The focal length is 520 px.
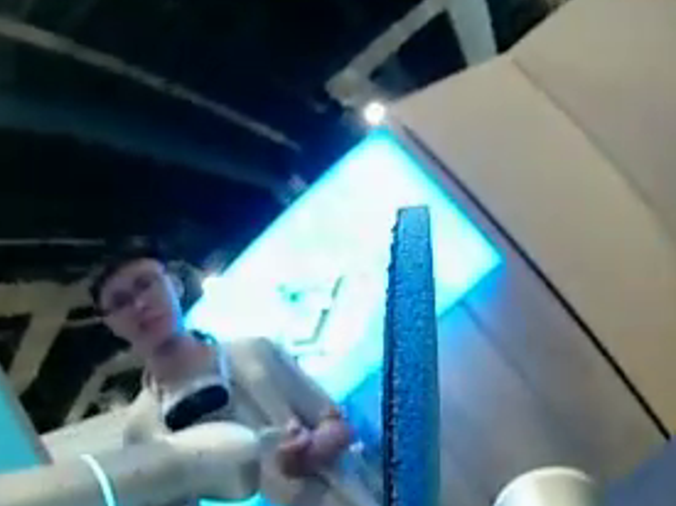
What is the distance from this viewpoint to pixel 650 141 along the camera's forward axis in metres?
1.829

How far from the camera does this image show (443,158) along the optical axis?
5.915ft

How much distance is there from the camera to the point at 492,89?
196.5 centimetres

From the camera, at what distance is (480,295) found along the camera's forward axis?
5.649ft

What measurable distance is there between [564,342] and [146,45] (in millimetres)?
4168

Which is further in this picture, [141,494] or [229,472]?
[229,472]

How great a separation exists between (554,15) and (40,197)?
14.705 ft

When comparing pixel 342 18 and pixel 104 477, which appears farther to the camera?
pixel 342 18

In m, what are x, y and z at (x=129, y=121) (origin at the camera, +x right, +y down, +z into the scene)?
(-2.014, -1.334, 4.623)

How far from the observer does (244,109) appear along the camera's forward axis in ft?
17.598

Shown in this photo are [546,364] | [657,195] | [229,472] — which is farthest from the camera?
[657,195]

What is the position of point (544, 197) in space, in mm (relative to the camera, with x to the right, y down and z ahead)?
(738, -224, 1786)

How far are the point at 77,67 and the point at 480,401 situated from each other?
408.2 cm

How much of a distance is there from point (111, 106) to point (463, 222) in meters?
3.889

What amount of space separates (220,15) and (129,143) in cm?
148.2

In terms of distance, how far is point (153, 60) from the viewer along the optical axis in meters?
4.311

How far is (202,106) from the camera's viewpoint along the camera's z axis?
5.045 m

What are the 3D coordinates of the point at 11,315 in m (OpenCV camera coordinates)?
(-3.266, 0.407, 4.395)

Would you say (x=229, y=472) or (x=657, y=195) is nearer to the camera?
(x=229, y=472)

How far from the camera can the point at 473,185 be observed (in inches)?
69.78

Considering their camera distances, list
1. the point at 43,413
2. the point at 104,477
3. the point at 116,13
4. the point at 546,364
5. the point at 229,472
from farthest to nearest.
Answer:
the point at 43,413 → the point at 116,13 → the point at 546,364 → the point at 229,472 → the point at 104,477

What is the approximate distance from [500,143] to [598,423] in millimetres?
1091

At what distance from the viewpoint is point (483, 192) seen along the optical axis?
1765 mm
